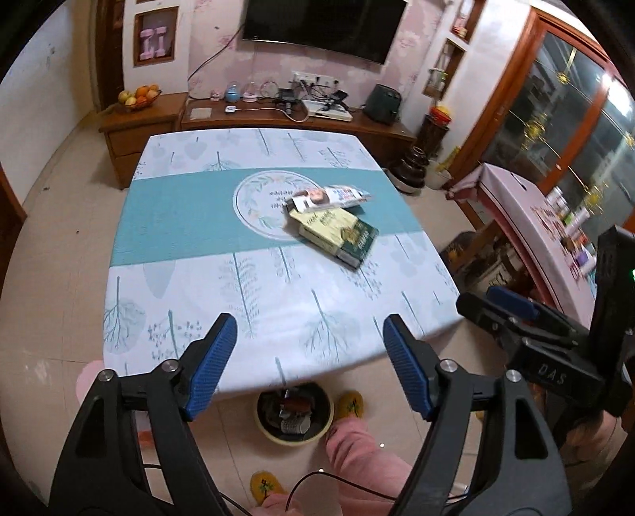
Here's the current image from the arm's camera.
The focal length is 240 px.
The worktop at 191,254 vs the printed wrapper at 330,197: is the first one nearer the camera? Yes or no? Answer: yes
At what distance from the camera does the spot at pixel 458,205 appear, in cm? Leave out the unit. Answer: 223.8
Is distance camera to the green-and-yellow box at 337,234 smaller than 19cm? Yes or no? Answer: no
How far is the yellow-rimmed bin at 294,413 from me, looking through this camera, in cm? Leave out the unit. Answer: 72.4
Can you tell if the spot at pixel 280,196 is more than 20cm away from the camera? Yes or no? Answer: yes
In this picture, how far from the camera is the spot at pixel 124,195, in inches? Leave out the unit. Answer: 47.8
